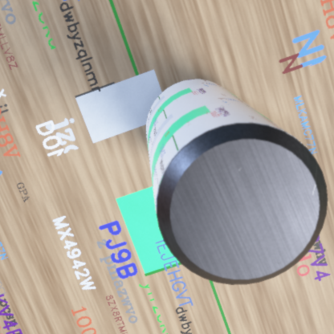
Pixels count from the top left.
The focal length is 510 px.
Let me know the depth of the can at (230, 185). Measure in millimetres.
About 154 millimetres.
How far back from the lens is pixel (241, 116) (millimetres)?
About 164 millimetres.
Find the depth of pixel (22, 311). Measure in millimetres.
About 310 millimetres.
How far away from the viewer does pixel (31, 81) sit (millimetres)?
About 273 millimetres.
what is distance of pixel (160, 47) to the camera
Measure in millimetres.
About 273 millimetres.
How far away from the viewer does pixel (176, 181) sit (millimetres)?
About 153 millimetres.
